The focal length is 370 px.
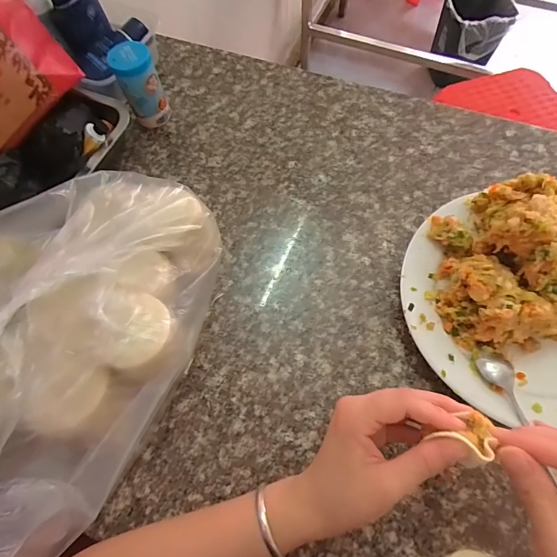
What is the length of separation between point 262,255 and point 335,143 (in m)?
0.181

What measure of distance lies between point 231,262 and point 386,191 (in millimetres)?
205

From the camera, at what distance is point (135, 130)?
1.603ft

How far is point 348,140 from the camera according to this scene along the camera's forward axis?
47.2 cm

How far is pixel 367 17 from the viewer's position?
5.790ft

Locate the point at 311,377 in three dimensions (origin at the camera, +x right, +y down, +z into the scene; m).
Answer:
(0.032, 0.097, 0.359)

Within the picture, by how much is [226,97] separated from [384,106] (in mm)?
219

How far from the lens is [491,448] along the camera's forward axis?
0.748 ft

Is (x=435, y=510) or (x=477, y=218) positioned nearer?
(x=435, y=510)

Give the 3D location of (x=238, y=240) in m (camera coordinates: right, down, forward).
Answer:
(-0.046, -0.044, 0.424)

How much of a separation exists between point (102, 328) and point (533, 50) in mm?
2022

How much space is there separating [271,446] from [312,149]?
352mm

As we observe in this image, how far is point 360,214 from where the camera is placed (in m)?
0.429

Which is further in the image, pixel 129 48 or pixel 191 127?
pixel 191 127

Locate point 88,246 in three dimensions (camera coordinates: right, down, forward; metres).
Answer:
(-0.149, -0.025, 0.287)

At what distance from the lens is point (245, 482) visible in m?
0.327

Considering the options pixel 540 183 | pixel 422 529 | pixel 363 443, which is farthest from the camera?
pixel 540 183

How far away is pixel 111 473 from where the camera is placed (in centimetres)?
27.7

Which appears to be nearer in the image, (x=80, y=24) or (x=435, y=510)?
(x=435, y=510)

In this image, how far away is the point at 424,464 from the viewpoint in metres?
0.234

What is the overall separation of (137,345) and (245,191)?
23.1cm

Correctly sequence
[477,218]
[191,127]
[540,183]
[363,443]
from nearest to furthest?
[363,443]
[540,183]
[477,218]
[191,127]

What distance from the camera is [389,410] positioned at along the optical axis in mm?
245
